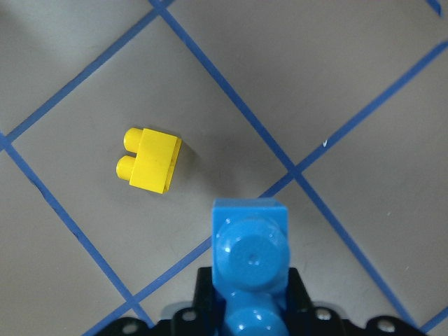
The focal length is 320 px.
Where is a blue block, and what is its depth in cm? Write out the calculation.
Pixel: (249, 237)
Edge pixels: (213, 267), (288, 267)
Size in the image = 288 - 213 = 75 px
Physical size ≈ 3.2 cm
Depth = focal length · physical size / size in the image = 320 · 3.2 / 75 = 13.7 cm
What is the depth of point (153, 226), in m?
0.39
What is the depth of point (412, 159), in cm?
39.1
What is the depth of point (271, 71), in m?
0.39
